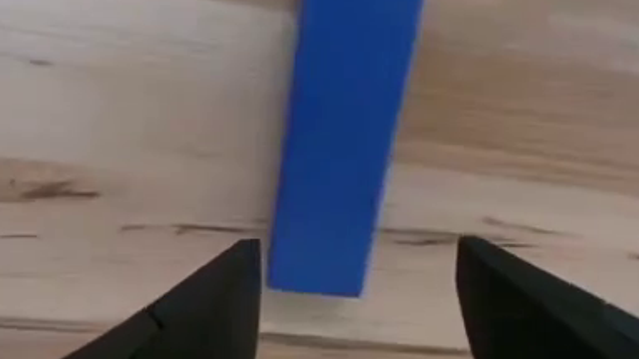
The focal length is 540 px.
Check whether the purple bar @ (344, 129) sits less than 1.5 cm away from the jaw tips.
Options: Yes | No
No
